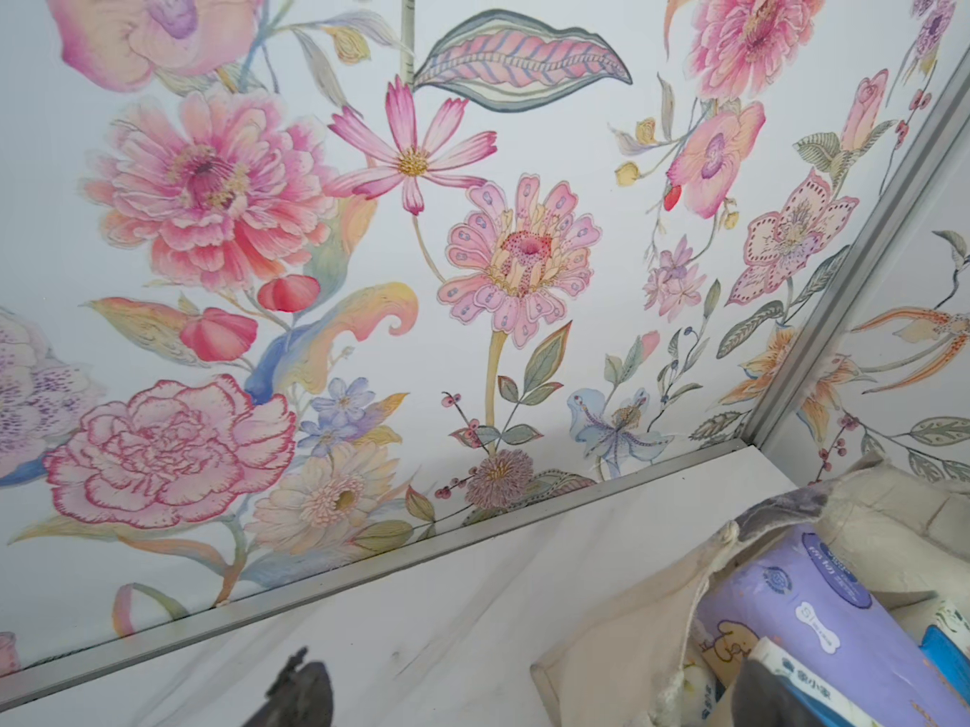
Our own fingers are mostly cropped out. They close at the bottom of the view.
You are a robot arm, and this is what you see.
the bag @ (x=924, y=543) along-axis offset from fingertips: 6.6 inches
the lilac pack fingertip range: 7.1 inches
sideways offset of the bag from fingertips: right: 9.4 inches
